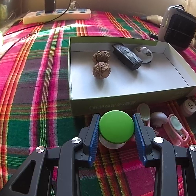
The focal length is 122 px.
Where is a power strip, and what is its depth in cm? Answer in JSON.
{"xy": [55, 14], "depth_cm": 32.2}
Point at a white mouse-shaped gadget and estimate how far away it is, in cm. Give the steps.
Position in the image: (144, 54)
Edge pixels: (138, 46), (150, 62)
Apparent span = sqrt((150 - 138)^2 + (62 - 46)^2) = 20 px
Actual span ≈ 4.3 cm
Distance = focal length * actual span / apparent span = 122 * 4.3 / 20 = 26.2 cm
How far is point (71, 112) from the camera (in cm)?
13.7
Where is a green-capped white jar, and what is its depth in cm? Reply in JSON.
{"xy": [116, 127], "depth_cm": 10.4}
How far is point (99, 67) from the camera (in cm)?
17.9
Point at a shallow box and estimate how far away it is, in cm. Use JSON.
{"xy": [108, 104], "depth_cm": 14.5}
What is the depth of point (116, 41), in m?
0.244
